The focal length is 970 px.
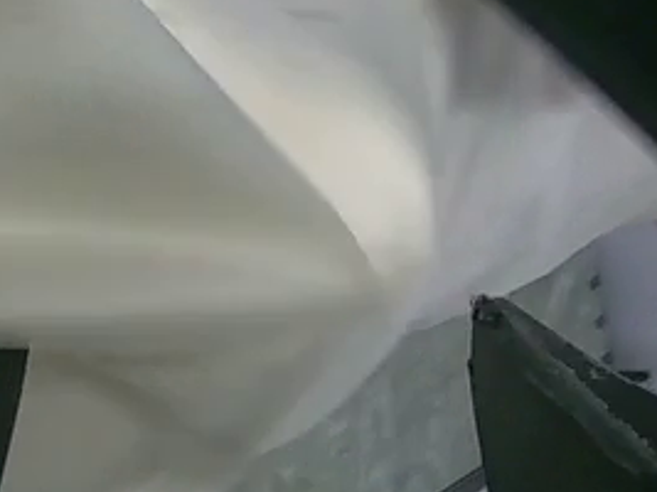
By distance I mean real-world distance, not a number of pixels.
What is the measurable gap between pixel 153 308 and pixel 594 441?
0.070m

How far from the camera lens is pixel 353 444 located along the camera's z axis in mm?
479

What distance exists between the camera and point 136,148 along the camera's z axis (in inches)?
5.38

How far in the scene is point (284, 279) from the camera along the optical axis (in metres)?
0.148

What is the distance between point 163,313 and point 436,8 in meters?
0.092

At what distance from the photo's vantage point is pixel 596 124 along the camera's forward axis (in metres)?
0.261

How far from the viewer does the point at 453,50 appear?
0.203m

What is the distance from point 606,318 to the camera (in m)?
0.770

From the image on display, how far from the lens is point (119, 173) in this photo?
0.137 m

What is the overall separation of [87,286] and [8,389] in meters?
0.020

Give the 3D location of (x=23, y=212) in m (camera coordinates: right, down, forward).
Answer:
(-0.043, -0.005, 0.134)

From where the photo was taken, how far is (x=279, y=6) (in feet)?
0.544

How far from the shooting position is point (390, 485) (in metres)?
0.500

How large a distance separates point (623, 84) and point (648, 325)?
62.3cm

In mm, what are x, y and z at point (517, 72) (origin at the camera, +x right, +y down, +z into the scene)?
(44, -40, 224)

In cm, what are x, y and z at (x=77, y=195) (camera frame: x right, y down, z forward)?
(-3.6, -0.7, 13.6)
